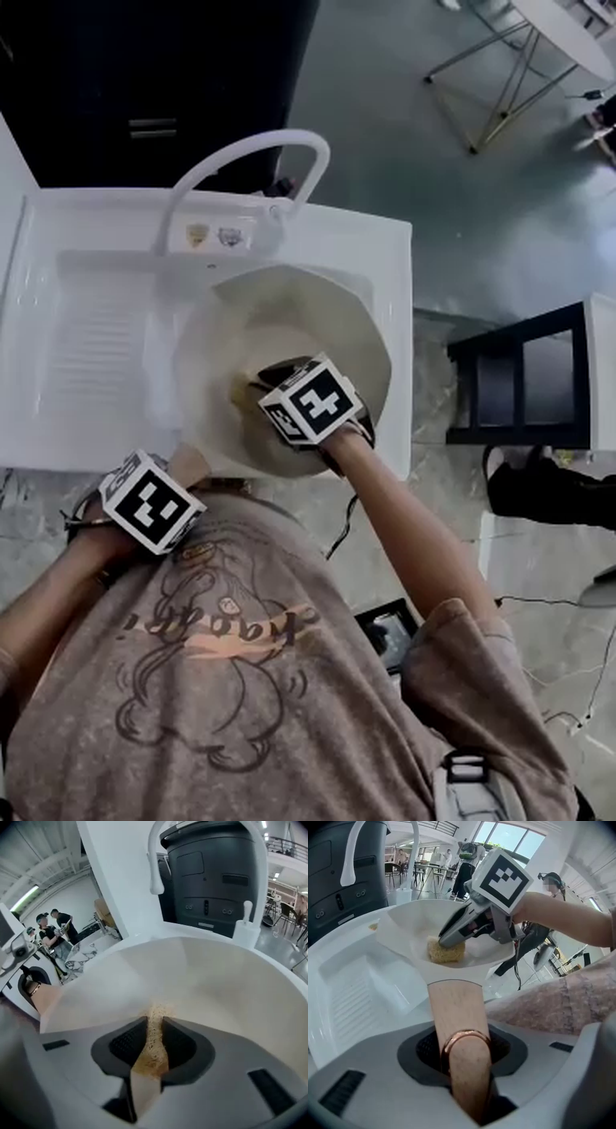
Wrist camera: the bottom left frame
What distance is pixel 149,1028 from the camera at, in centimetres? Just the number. 11.1
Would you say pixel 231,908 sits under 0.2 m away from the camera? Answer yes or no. no
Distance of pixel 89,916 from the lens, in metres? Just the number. 1.939
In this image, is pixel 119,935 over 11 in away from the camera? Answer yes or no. yes
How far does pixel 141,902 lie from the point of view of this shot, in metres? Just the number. 0.385
